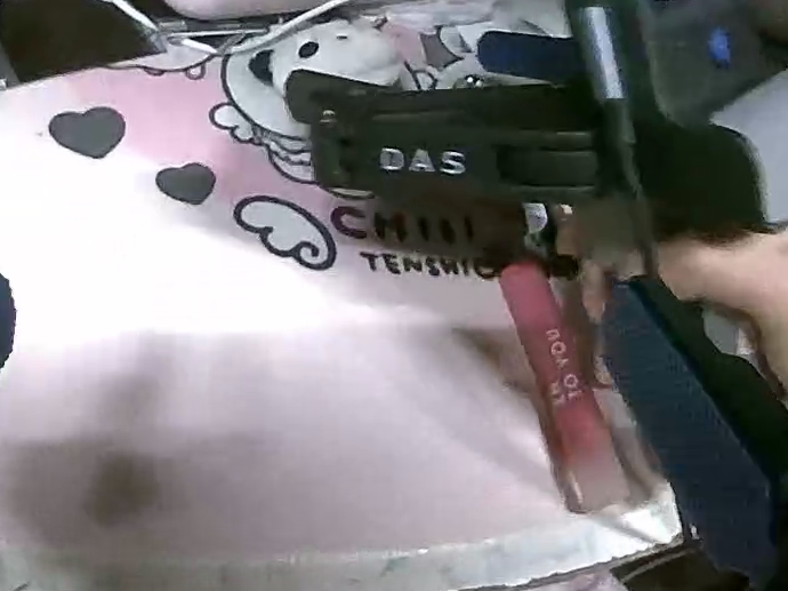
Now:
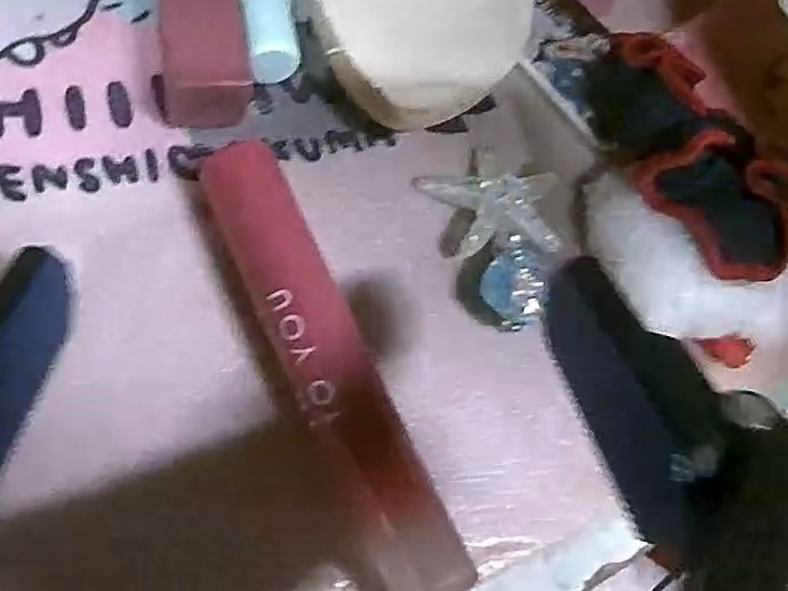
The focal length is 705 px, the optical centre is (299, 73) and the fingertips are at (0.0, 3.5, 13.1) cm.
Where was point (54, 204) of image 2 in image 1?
[415, 279]
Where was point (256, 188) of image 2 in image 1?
[529, 287]
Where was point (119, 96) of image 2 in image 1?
[446, 225]
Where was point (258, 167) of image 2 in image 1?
[532, 276]
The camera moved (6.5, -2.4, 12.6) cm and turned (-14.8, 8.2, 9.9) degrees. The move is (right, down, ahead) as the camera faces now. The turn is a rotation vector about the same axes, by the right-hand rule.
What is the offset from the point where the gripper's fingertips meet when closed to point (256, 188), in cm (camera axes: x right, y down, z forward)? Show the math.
In image 1: (529, 287)
Lens distortion: too large to triangulate
Depth by eye ≈ 14.2 cm
Right of the camera = (x − centre x) × depth / focal length = (256 − 299) × 14.2 / 705 = -0.9 cm
Down from the camera = (y − centre y) × depth / focal length = (188 − 73) × 14.2 / 705 = 2.3 cm
Offset = (right, down, depth) − fingertips = (-0.9, 2.3, 14.2) − (0.0, 3.5, 13.1) = (-0.9, -1.2, 1.1) cm
Between the fingers? maybe
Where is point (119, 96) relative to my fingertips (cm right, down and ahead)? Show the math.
In image 1: (446, 225)
Lens distortion: small
With the camera's turn undone = (446, 225) rotated by (14.8, -8.2, -9.9) degrees = (349, 22)
Shift in x = 349 − 119 = 230 px
Pixels from centre = 349 − 299 = 50 px
Depth = (focal length × move right − pixels from centre × move ahead) / shift = (705 × 6.5 − 50 × 12.6) / 230 = (4582.5 − 630) / 230 = 3952.5 / 230 = 17.2 cm
Right of the camera = (x − centre x) × depth / focal length = (119 − 299) × 17.2 / 705 = -4.4 cm
Down from the camera = (y − centre y) × depth / focal length = (96 − 73) × 17.2 / 705 = 0.6 cm
Offset = (right, down, depth) − fingertips = (-4.4, 0.6, 17.2) − (0.0, 3.5, 13.1) = (-4.4, -2.9, 4.1) cm
Between the fingers? no
